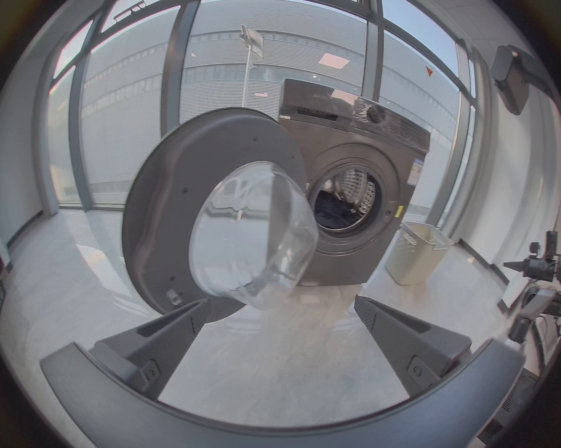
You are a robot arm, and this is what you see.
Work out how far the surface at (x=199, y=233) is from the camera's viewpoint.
approximately 184 millimeters
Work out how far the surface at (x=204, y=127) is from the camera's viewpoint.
approximately 143 millimeters
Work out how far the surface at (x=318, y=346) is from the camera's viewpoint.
approximately 487 millimeters
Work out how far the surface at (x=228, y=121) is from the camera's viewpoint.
approximately 161 millimeters
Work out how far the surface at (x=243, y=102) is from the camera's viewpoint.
approximately 896 millimeters
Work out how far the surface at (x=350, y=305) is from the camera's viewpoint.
approximately 666 millimeters
